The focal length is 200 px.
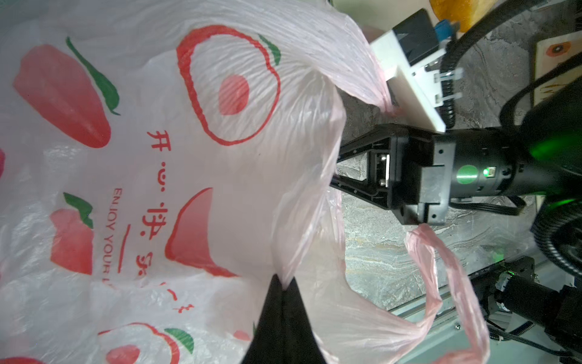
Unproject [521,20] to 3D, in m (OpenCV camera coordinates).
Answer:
(0.436, -0.258, 0.374)

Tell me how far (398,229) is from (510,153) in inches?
7.23

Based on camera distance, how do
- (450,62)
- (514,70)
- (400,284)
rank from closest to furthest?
(450,62), (400,284), (514,70)

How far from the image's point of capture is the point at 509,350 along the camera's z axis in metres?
0.424

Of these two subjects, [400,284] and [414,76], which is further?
[400,284]

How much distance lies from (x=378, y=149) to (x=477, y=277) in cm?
40.5

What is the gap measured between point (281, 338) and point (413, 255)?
16.6 centimetres

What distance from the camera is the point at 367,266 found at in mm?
297

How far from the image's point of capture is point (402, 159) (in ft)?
0.545

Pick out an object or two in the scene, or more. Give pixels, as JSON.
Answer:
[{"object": "pink plastic bag", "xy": [142, 189]}]

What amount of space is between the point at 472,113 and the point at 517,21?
0.196 meters

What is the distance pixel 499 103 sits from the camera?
14.53 inches

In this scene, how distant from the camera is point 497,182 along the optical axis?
0.159 meters

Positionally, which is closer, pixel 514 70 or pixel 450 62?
pixel 450 62

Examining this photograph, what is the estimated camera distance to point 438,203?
0.149 m

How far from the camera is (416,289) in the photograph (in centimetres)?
33.2

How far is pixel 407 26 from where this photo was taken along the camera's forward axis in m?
0.141

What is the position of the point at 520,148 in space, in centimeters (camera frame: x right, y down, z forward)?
(17.8, -1.5, 15.3)
